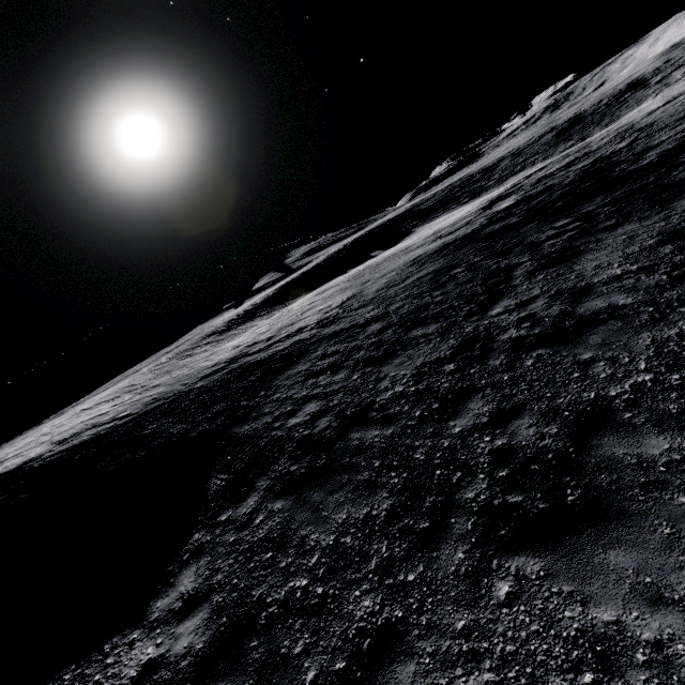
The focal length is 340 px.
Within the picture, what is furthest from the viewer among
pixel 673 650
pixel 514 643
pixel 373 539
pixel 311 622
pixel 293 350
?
pixel 293 350

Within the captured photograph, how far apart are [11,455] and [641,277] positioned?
83.1ft

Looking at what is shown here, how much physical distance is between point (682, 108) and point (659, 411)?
2276 cm

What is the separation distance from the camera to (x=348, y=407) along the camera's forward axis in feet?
26.2

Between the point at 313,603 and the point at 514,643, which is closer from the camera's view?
the point at 514,643

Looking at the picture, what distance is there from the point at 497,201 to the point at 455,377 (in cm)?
1761

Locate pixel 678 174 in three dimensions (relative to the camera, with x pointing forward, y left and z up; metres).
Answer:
(11.16, -10.94, 5.46)

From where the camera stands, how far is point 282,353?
43.5 ft

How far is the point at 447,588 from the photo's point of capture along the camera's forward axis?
394cm

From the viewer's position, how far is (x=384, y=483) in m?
5.60

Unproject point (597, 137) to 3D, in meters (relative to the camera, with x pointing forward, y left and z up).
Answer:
(23.69, -17.65, 14.18)

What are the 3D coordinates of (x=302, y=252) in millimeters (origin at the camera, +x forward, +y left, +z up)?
(73062, 8562, 19293)

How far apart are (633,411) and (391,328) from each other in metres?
6.87

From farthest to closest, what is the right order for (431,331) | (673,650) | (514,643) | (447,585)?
(431,331)
(447,585)
(514,643)
(673,650)

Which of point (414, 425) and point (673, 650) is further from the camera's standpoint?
point (414, 425)

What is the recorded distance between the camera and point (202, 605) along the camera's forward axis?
527 centimetres

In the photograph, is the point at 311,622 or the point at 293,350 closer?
the point at 311,622

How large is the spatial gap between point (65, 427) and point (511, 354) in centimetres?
2017

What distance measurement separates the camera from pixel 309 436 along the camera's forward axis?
764 cm

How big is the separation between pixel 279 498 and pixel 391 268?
47.3 ft

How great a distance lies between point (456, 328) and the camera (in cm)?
905

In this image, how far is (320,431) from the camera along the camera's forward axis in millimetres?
7590

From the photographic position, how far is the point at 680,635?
2859mm
